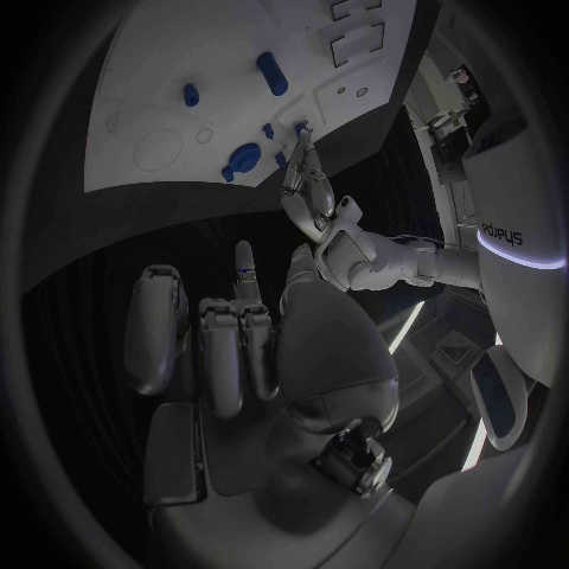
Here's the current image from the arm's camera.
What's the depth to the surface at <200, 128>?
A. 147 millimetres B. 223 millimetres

A.

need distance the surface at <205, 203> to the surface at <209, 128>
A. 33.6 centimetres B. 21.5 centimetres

B.

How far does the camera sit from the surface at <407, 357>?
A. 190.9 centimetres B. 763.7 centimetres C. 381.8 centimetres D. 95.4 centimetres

A.

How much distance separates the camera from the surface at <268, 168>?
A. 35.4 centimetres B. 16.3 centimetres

A.

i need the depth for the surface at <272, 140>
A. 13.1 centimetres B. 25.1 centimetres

B.

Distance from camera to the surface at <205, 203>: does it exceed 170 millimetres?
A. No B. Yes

B.

